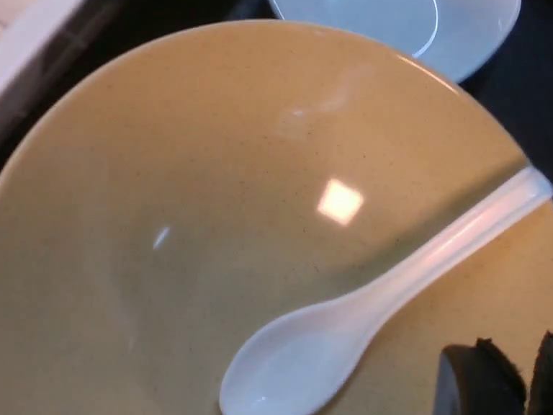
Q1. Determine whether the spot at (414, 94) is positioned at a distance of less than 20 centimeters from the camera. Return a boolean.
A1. False

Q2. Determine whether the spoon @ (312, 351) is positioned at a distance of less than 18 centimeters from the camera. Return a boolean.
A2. False

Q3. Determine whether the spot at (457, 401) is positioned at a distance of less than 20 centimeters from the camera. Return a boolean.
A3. True

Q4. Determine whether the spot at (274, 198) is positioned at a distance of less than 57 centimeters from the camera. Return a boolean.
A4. True

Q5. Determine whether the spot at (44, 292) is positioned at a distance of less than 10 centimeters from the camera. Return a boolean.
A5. False

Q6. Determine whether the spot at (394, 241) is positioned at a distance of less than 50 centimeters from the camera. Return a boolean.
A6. True

